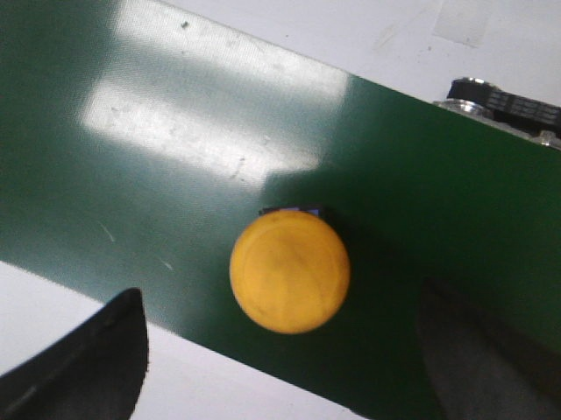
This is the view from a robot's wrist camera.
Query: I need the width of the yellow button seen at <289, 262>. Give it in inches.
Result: 1.5
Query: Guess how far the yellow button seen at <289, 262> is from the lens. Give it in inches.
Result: 5.4
